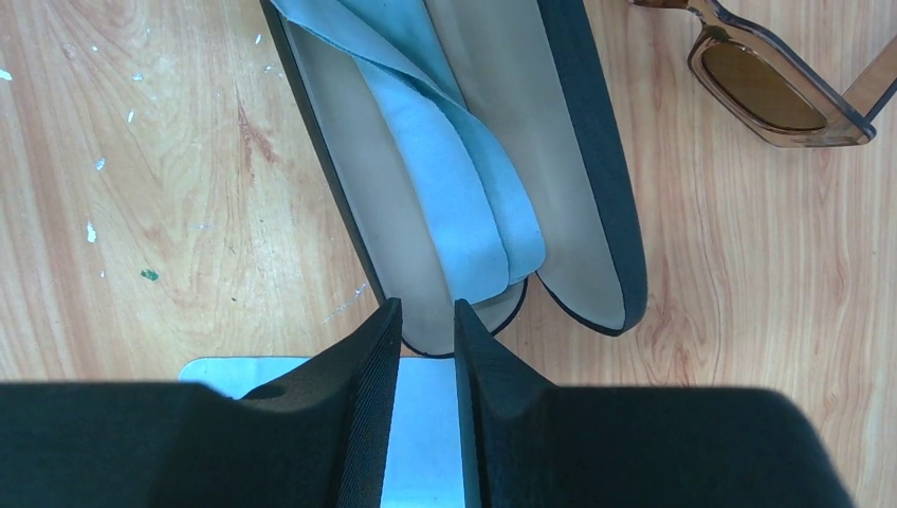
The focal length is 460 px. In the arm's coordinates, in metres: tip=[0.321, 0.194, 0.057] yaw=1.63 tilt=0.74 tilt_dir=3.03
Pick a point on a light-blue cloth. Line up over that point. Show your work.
Light-blue cloth: pixel (469, 185)
Where the gripper would land: (420, 296)
Error right in the image ~ 0.016 m
Error up in the image ~ 0.040 m
Image right, in the arm's axes = (cos(yaw), sin(yaw)) = (cos(1.63), sin(1.63)) = (-0.059, 0.998)
Image up, in the arm's axes = (-sin(yaw), cos(yaw)) = (-0.998, -0.059)
Move = error right * image right + error up * image up = 0.016 * (-0.059, 0.998) + 0.040 * (-0.998, -0.059) = (-0.041, 0.014) m
New position = tip + move = (0.321, 0.194) + (-0.041, 0.014) = (0.280, 0.208) m
Length of the move = sqrt((-0.041)**2 + 0.014**2) = 0.043 m
Lined up before the move (within 0.02 m)? 0.043 >= 0.02, so no
